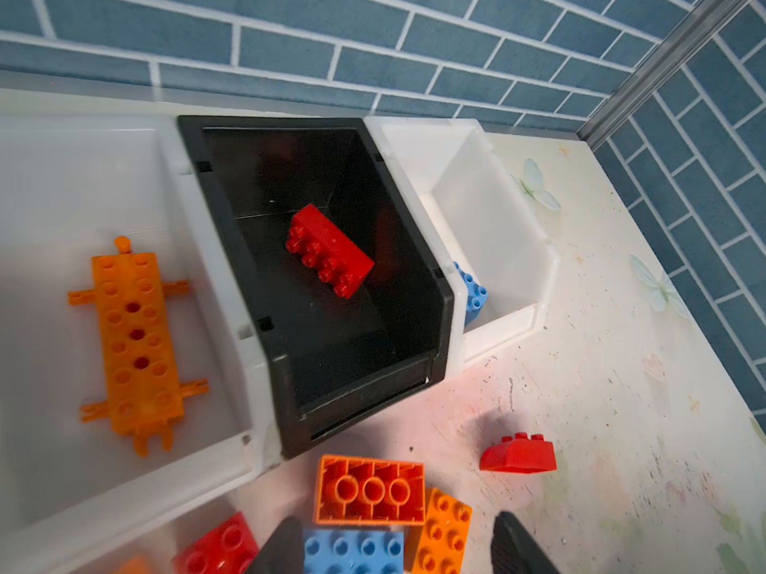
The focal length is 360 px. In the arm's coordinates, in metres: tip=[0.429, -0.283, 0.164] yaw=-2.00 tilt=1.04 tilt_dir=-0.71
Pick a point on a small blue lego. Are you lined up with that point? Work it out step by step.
Small blue lego: at (479, 289)
Spot straight below the gripper: (291, 524)
Offset right in the image ≈ 0.134 m
Offset up in the image ≈ 0.169 m
Image right, in the arm's axes = (cos(yaw), sin(yaw)) = (cos(-2.00), sin(-2.00)) = (-0.416, -0.909)
Image up, in the arm's axes = (-sin(yaw), cos(yaw)) = (0.909, -0.416)
Move = offset right × image right + offset up × image up = 0.134 × (-0.416, -0.909) + 0.169 × (0.909, -0.416) = (0.098, -0.192) m
Target = tip + move = (0.429, -0.283) + (0.098, -0.192) = (0.527, -0.475) m
Length of the move = √(0.098² + (-0.192)²) = 0.216 m
Lined up (within 0.02 m)? 0.216 ≥ 0.02, so no
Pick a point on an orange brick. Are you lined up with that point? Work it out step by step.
Orange brick: at (436, 543)
Spot straight below the gripper: (291, 524)
Offset right in the image ≈ 0.086 m
Offset up in the image ≈ -0.009 m
Image right, in the arm's axes = (cos(yaw), sin(yaw)) = (cos(-2.00), sin(-2.00)) = (-0.416, -0.909)
Image up, in the arm's axes = (-sin(yaw), cos(yaw)) = (0.909, -0.416)
Move = offset right × image right + offset up × image up = 0.086 × (-0.416, -0.909) + (-0.009) × (0.909, -0.416) = (-0.044, -0.074) m
Target = tip + move = (0.429, -0.283) + (-0.044, -0.074) = (0.385, -0.357) m
Length of the move = √((-0.044)² + (-0.074)²) = 0.086 m
Lined up (within 0.02 m)? 0.086 ≥ 0.02, so no
